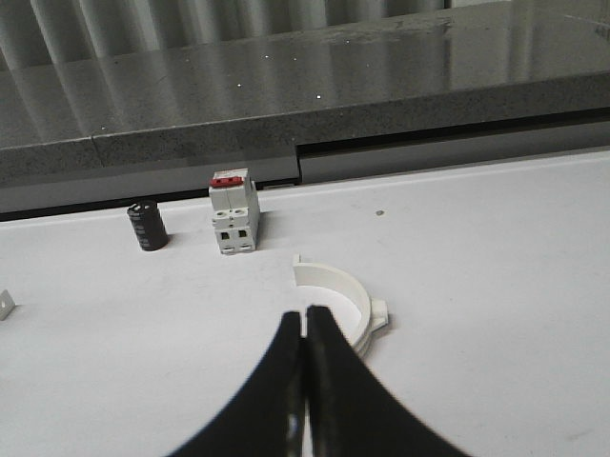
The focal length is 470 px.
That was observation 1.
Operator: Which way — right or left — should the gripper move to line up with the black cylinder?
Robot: left
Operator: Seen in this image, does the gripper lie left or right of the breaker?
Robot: right
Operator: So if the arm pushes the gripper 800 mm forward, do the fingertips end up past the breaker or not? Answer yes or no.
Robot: Yes.
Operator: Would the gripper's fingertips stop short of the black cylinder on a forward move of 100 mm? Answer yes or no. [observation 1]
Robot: Yes.
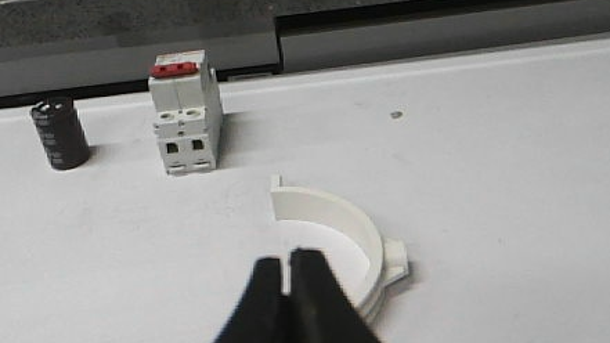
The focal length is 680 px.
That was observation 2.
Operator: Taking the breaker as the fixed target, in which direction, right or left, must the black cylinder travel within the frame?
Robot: right
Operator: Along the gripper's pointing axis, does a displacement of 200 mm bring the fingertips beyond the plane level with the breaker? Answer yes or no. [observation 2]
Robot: No.
